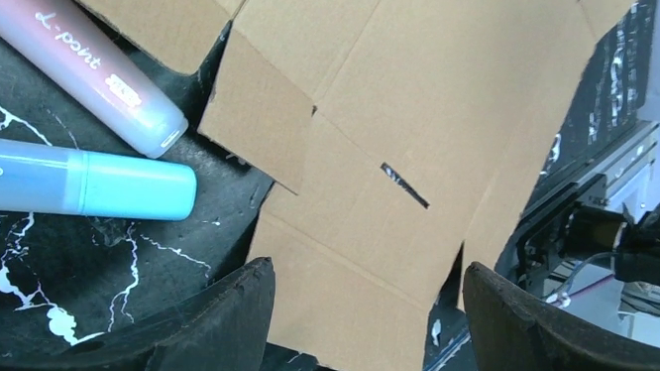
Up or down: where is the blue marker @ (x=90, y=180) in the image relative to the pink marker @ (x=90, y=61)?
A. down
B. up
A.

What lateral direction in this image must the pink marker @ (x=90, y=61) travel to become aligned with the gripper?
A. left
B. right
B.

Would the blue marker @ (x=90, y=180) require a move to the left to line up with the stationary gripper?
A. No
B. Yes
A.

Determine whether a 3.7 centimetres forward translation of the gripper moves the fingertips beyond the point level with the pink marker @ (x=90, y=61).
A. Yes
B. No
B.

